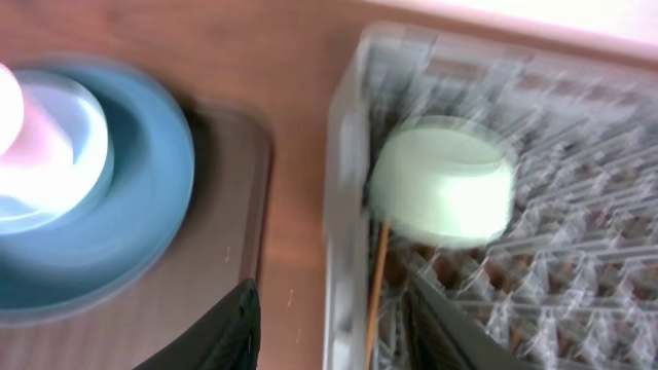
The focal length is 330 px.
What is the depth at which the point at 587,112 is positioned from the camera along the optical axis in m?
0.362

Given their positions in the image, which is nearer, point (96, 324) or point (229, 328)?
point (229, 328)

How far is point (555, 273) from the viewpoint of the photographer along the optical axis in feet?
1.095

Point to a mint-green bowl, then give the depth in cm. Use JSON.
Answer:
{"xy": [442, 185], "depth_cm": 23.3}

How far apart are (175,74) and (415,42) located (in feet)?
0.803

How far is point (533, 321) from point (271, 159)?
295 millimetres

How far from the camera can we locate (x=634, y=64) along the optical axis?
48.1 centimetres

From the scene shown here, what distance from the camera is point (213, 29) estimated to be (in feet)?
1.238

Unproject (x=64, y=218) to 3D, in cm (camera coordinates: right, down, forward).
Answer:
(-21.8, 2.9, 27.5)

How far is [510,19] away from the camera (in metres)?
0.444

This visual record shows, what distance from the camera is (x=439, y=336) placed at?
2.59 inches

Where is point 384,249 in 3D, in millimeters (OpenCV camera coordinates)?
(52, 59, 300)

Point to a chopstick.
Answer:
(375,288)

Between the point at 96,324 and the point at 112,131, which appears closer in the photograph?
the point at 96,324

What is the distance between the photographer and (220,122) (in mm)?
338

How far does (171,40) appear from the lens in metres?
0.362

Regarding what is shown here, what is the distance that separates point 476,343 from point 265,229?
26.6cm

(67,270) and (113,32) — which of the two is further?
(113,32)

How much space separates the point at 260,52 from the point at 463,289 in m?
0.328
